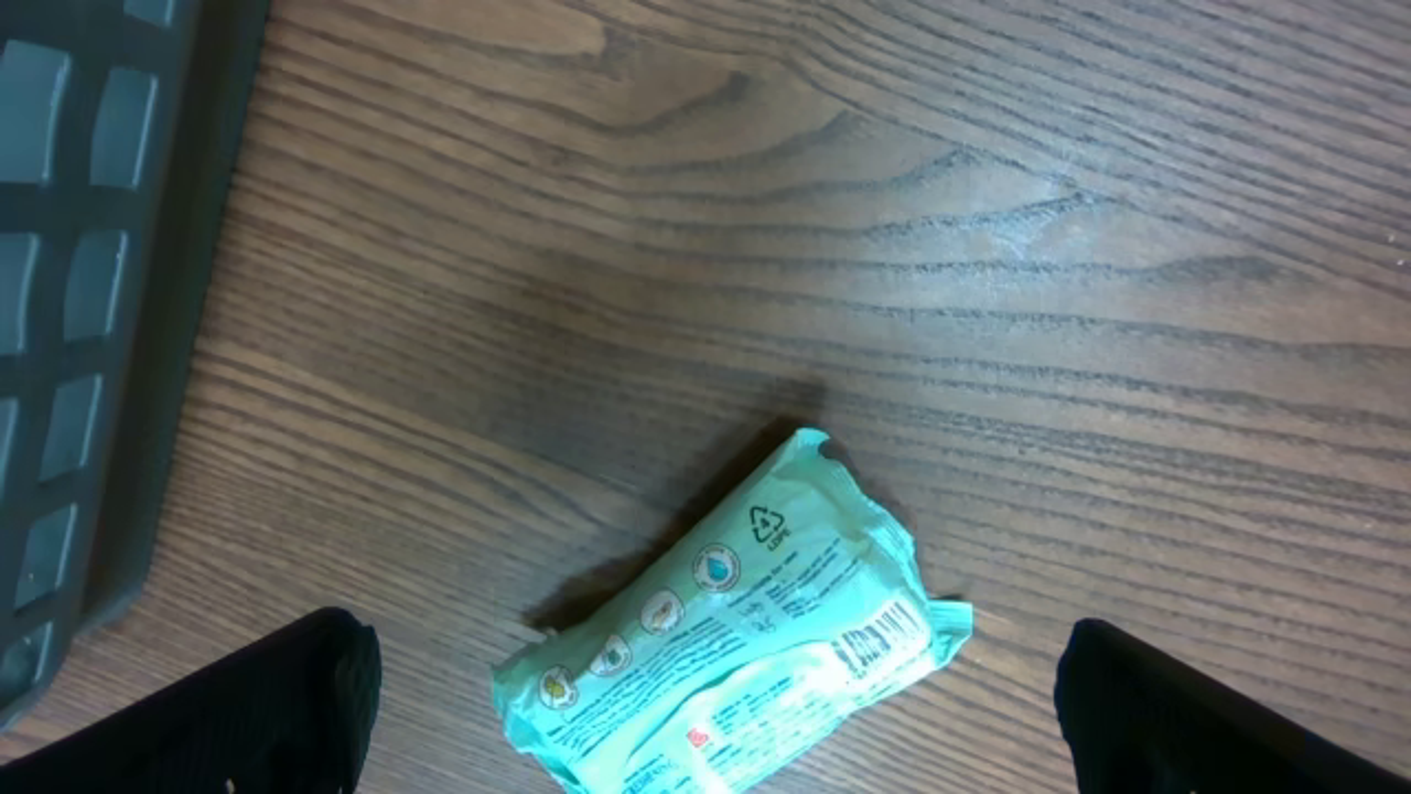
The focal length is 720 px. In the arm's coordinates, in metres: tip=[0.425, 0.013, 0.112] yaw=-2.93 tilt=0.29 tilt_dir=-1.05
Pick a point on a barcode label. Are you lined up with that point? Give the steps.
Barcode label: pixel (889, 640)
Going straight down, the gripper lands at: (743, 442)
Gap right in the picture ≈ 0.041 m
Gap up in the picture ≈ -0.050 m
Picture right, in the arm's axes = (cos(yaw), sin(yaw)) = (cos(-2.93), sin(-2.93)) = (-0.978, -0.210)
Picture up, in the arm's axes = (-sin(yaw), cos(yaw)) = (0.210, -0.978)
Move = gap right × picture right + gap up × picture up = 0.041 × (-0.978, -0.210) + (-0.050) × (0.210, -0.978) = (-0.051, 0.040) m
Target = tip + move = (0.425, 0.013) + (-0.051, 0.040) = (0.374, 0.053) m
Distance to move = √((-0.051)² + 0.040²) = 0.065 m
Lined up (within 0.02 m)? 0.065 ≥ 0.02, so no
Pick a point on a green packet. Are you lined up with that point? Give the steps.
Green packet: pixel (777, 625)
Going straight down, the gripper lands at: (743, 442)
Gap right in the picture ≈ 0.011 m
Gap up in the picture ≈ -0.044 m
Picture right, in the arm's axes = (cos(yaw), sin(yaw)) = (cos(-2.93), sin(-2.93)) = (-0.978, -0.210)
Picture up, in the arm's axes = (-sin(yaw), cos(yaw)) = (0.210, -0.978)
Move = gap right × picture right + gap up × picture up = 0.011 × (-0.978, -0.210) + (-0.044) × (0.210, -0.978) = (-0.020, 0.041) m
Target = tip + move = (0.425, 0.013) + (-0.020, 0.041) = (0.405, 0.054) m
Distance to move = √((-0.020)² + 0.041²) = 0.046 m
Lined up (within 0.02 m)? 0.046 ≥ 0.02, so no
